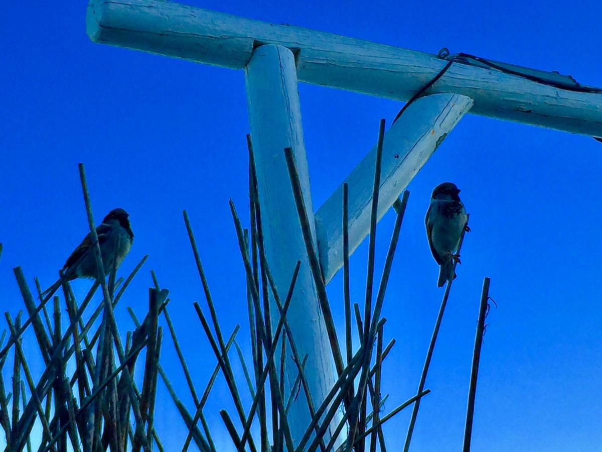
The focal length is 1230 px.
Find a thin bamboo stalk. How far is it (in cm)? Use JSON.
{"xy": [313, 259], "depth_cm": 155.5}
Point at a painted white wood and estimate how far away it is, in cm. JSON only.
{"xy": [284, 216], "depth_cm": 202.9}
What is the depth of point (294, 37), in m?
2.243
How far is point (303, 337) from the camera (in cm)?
192.7
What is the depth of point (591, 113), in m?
2.578
